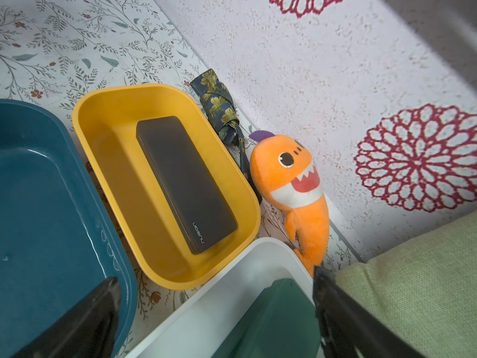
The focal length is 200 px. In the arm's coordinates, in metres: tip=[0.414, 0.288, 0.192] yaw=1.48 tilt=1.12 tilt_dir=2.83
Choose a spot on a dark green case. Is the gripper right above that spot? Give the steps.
Dark green case: pixel (271, 322)
Spot straight below the gripper: (155, 310)
Error right in the image ≈ 0.119 m
Error up in the image ≈ -0.010 m
Image right, in the arm's axes = (cos(yaw), sin(yaw)) = (cos(1.48), sin(1.48)) = (0.091, 0.996)
Image up, in the arm's axes = (-sin(yaw), cos(yaw)) = (-0.996, 0.091)
Move = error right × image right + error up × image up = 0.119 × (0.091, 0.996) + (-0.010) × (-0.996, 0.091) = (0.021, 0.118) m
New position = tip + move = (0.414, 0.288) + (0.021, 0.118) = (0.435, 0.406) m
Distance to move = √(0.021² + 0.118²) = 0.120 m
Lined up (within 0.02 m)? 0.120 ≥ 0.02, so no
